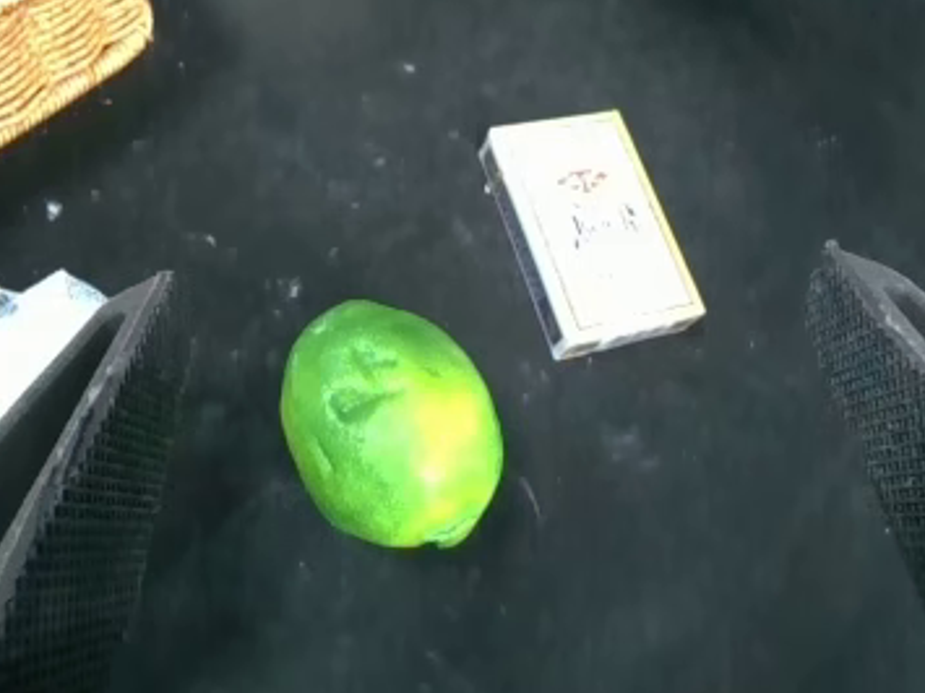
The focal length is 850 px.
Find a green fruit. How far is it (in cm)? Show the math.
Location: (386, 428)
Endpoints: (392, 308), (392, 548)
Span in pixels = 548 - 308 = 240 px
True span ≈ 7.3 cm
Depth = focal length * true span / span in pixels = 850 * 7.3 / 240 = 25.9 cm
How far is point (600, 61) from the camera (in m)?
0.39
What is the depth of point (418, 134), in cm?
35.4
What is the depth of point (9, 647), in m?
0.07
